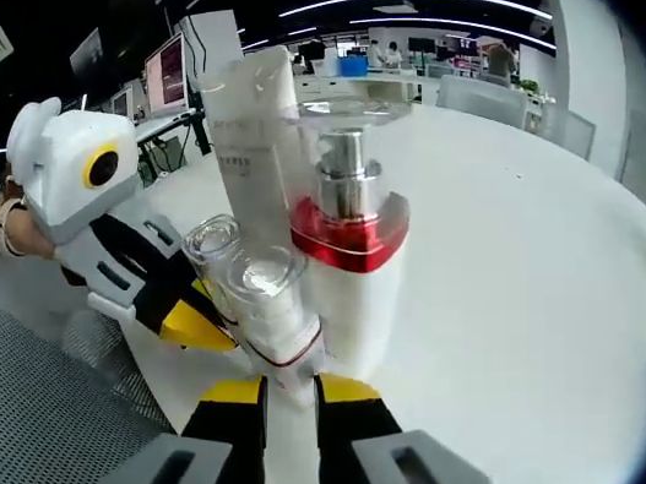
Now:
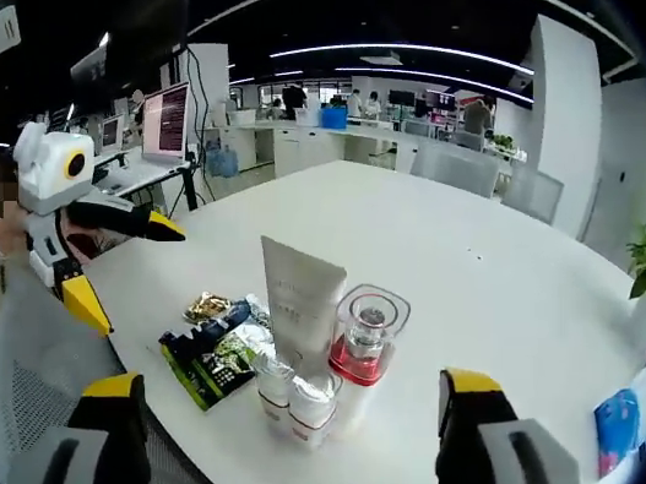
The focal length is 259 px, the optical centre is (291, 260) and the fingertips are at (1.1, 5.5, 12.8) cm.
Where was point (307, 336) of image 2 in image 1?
[261, 192]
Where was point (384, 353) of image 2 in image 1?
[388, 212]
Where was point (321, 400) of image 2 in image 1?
[267, 292]
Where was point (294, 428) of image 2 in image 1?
[264, 365]
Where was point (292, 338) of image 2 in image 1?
[247, 210]
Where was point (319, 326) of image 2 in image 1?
[272, 164]
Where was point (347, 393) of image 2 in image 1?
[333, 299]
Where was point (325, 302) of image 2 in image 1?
[273, 116]
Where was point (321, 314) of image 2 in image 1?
[272, 139]
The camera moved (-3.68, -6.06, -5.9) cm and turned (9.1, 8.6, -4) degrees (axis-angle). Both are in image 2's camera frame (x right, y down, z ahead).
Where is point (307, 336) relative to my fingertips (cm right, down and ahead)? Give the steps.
In image 1: (261, 192)
Lens distortion: small
Without the rotation = (261, 192) rotated by (-9.1, -8.6, 4) degrees = (225, 230)
Disparity in y = 230 − 336 = -106 px
Pixels from centre = 230 − 260 = -30 px
Depth = (focal length × move down − pixels from centre × move ahead) / disparity = (259 × (-6.06) − (-30) × (-5.9)) / (-106) = (-1569.54 − 177) / (-106) = -1746.54 / (-106) = 16.5 cm
Right of the camera ≈ 1.0 cm
Down from the camera ≈ 5.0 cm
Offset = (right, down, depth) − fingertips = (1.0, 5.0, 16.5) − (1.1, 5.5, 12.8) = (-0.1, -0.5, 3.7) cm
Between the fingers? no
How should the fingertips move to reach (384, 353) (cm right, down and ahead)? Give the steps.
In image 1: (388, 212)
Lens distortion: too large to triangulate
Depth by eye ≈ 14.2 cm
Right of the camera ≈ 5.6 cm
Down from the camera ≈ 5.6 cm
Offset = (right, down, depth) − fingertips = (5.6, 5.6, 14.2) − (1.1, 5.5, 12.8) = (4.5, 0.1, 1.4) cm
Between the fingers? maybe
